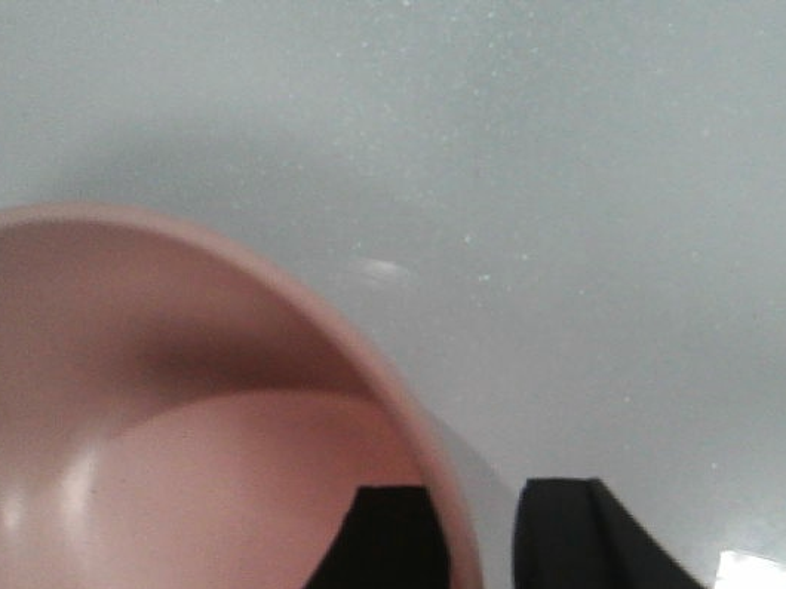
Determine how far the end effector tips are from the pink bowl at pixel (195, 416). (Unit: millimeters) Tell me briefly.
Distance from the fingertips to the pink bowl: 80 millimeters.
